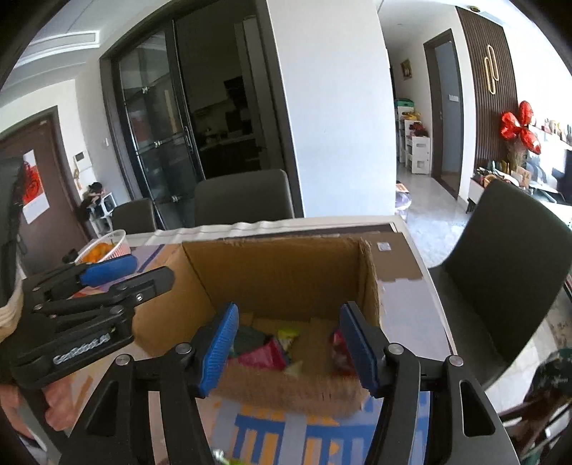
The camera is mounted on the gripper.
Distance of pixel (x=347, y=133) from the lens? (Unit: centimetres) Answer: 108.1 cm
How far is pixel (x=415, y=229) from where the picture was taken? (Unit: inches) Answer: 68.2 in
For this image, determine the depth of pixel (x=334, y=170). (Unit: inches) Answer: 48.0 in
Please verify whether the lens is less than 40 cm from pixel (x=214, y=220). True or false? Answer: false
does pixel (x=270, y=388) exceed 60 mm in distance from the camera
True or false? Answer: true
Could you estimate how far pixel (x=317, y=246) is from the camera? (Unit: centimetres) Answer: 22.8 cm
